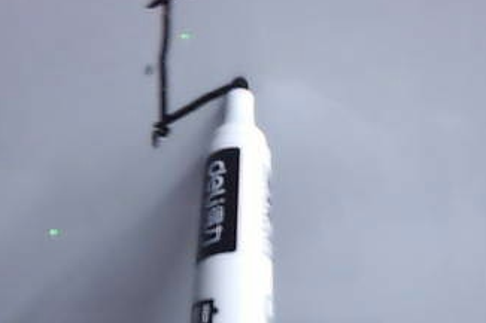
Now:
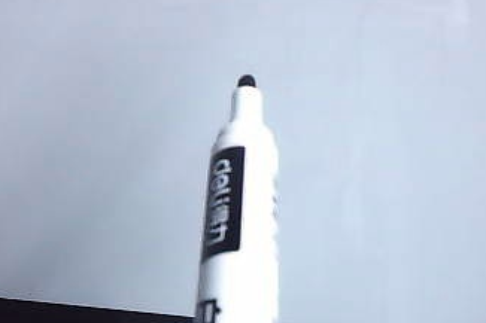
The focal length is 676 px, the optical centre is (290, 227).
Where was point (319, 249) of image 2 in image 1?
out of view
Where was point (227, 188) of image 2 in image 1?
moved
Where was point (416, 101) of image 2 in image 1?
out of view
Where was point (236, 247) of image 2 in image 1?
moved
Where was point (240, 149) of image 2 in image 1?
moved
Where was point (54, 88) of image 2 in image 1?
out of view
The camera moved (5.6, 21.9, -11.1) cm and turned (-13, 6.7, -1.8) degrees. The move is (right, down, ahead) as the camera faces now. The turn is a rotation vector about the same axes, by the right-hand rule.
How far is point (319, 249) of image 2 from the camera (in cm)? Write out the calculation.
In image 1: out of view, so can't triangulate
Depth ≈ 47.7 cm
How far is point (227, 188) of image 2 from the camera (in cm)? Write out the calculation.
In image 1: it moved, so can't triangulate
Depth ≈ 13.5 cm
